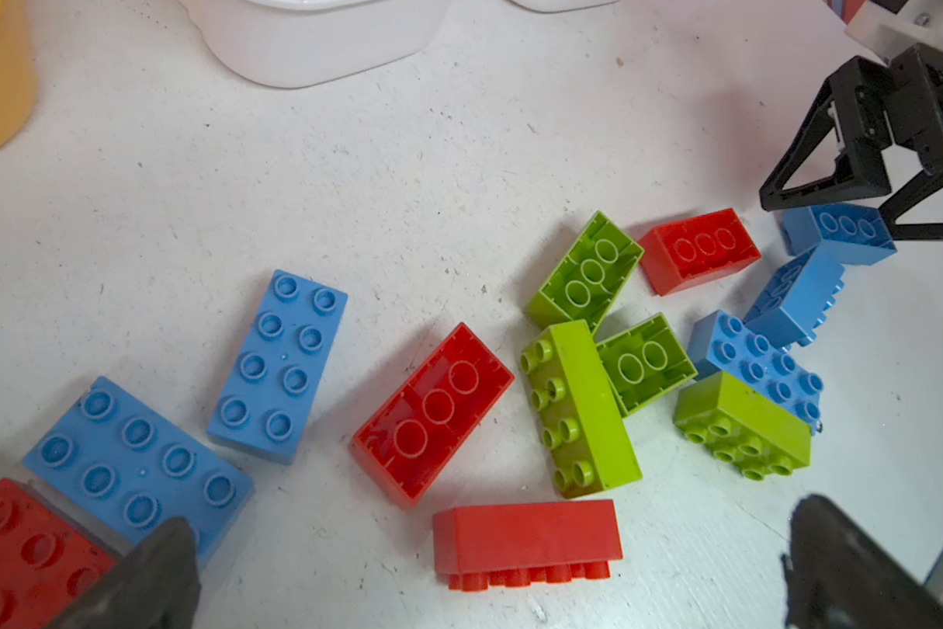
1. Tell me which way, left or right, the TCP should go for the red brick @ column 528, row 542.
right
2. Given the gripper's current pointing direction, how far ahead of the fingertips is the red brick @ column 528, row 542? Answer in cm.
5.9
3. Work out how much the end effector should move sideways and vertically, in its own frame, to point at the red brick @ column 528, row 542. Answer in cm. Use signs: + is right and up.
[2.9, -7.9]
